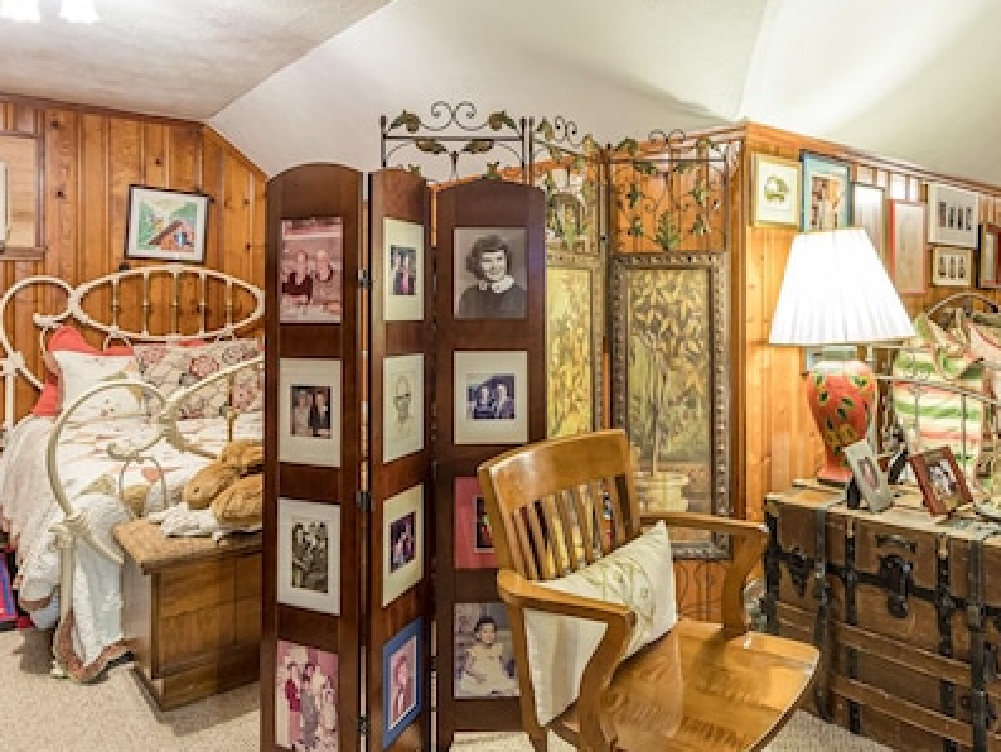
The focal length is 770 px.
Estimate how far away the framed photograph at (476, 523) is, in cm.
214.5
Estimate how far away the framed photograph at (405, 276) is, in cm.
203.8
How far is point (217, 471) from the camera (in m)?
2.71
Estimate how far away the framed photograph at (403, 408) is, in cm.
203.9
